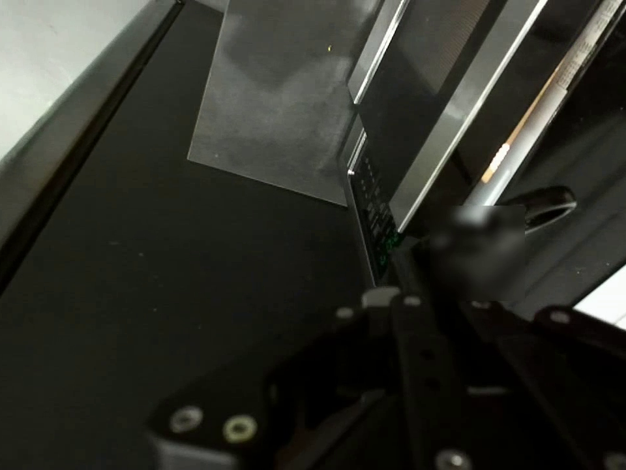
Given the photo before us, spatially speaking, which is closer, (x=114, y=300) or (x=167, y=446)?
(x=167, y=446)

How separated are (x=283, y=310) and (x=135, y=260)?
14.9 cm

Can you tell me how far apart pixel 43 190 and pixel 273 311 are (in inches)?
10.40

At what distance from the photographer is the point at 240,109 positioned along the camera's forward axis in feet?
1.977

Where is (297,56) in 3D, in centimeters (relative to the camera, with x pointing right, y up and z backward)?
(-1.8, 21.1, -56.7)

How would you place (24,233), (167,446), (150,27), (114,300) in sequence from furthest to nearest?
(150,27) → (24,233) → (114,300) → (167,446)

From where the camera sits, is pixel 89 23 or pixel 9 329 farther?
pixel 89 23

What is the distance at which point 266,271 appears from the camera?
20.37 inches

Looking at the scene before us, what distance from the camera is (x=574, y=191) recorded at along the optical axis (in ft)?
1.039

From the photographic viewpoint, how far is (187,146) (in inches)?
26.45

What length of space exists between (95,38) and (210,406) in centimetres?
149.4

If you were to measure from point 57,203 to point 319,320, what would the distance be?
456mm

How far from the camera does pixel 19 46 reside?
52.90 inches

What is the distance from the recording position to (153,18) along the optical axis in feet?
3.526

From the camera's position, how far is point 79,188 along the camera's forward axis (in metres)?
0.522

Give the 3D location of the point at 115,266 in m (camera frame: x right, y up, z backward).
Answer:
(-0.181, -0.028, -0.449)

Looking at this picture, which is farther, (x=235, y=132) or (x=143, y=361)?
(x=235, y=132)

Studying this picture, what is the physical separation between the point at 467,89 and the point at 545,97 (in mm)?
50

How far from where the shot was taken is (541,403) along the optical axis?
0.273 feet

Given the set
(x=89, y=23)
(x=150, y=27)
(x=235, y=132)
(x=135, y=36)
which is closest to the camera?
(x=235, y=132)

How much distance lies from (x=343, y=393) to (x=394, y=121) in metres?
0.322

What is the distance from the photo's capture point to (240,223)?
0.570m

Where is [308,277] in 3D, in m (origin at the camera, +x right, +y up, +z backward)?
(-0.005, -0.048, -0.535)
